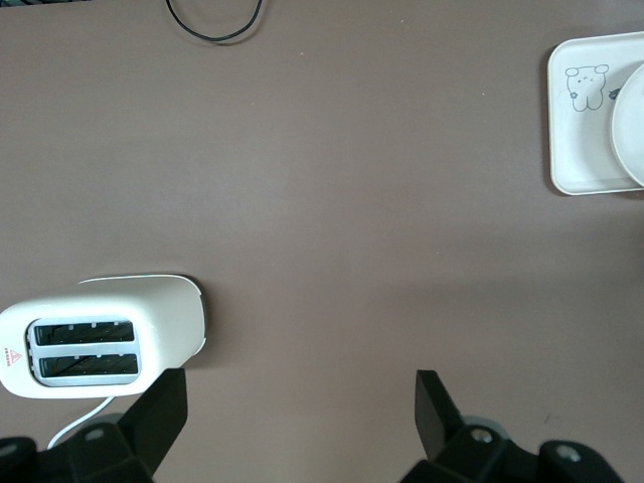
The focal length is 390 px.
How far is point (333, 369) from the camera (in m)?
0.621
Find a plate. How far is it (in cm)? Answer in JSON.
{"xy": [627, 128], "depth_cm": 56.4}
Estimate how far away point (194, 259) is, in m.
0.620
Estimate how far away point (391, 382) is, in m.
0.617
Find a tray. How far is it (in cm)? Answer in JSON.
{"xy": [589, 69], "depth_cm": 56.1}
